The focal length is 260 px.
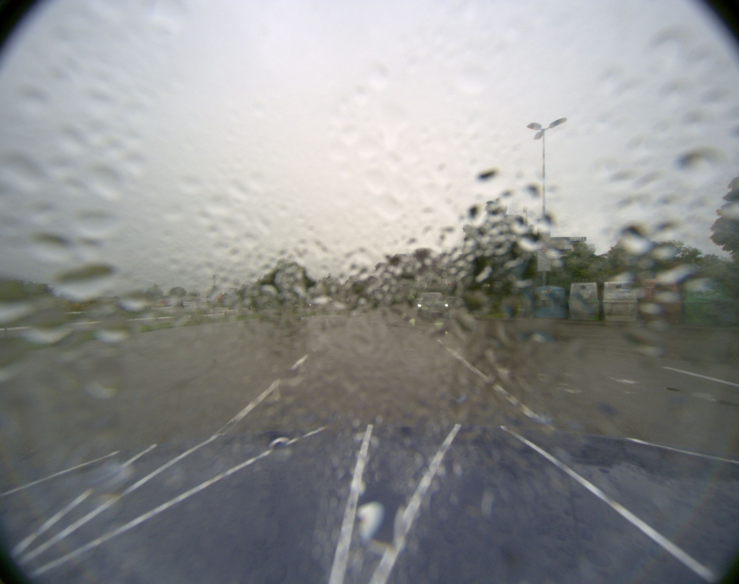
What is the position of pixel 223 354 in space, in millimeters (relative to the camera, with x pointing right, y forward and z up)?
(-4213, 7436, -1707)

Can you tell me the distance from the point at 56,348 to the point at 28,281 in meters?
59.2

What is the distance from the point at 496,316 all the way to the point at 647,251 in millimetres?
44906

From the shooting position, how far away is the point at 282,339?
1013cm

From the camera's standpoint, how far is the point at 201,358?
23.0 ft

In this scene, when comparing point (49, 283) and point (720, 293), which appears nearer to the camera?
point (720, 293)

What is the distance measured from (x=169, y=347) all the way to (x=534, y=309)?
50.6 ft

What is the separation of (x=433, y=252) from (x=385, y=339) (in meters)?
60.2

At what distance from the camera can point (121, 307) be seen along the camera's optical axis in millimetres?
35323

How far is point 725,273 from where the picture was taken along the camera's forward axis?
8651 mm

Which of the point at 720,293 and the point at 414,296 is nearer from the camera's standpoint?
the point at 720,293

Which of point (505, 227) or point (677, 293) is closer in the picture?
point (677, 293)

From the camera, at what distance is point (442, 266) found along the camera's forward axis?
2495 inches

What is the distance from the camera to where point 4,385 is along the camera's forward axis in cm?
497

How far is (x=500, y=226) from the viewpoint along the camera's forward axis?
1658 cm

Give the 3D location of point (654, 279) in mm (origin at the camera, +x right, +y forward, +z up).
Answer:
(12430, 11362, 678)

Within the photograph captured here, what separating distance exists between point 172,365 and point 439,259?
65081mm

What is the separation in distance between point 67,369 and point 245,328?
692 centimetres

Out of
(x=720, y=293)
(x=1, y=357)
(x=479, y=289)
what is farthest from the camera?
(x=479, y=289)

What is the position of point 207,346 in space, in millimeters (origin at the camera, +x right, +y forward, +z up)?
(-5332, 8474, -1693)

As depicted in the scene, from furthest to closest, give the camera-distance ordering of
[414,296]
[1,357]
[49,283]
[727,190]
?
1. [49,283]
2. [414,296]
3. [727,190]
4. [1,357]

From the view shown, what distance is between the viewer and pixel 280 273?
24184 millimetres

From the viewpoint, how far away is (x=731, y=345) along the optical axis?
23.0 ft
